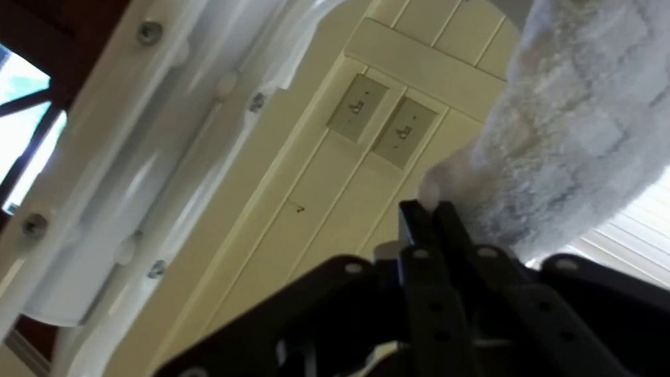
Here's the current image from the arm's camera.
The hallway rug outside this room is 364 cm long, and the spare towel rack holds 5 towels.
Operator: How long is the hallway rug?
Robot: The hallway rug is 364 cm long.
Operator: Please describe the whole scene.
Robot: The view is tilted and shows a cream panelled wall with two light switch plates on it. A black gripper reaches in from the bottom, next to a white textured cloth at the right. On the left is a glossy white structure with screws in it, and bright light shows past a dark frame at the far left edge.
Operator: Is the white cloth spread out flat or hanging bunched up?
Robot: Hanging bunched up
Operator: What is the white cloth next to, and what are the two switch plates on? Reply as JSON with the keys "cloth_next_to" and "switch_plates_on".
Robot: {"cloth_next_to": "black gripper", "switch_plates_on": "cream panelled wall"}
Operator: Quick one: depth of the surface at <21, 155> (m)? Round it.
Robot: 1.11 meters
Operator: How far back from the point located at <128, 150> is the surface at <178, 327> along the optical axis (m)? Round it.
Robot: 0.75 meters
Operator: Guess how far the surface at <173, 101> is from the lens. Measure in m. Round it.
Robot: 0.18 meters
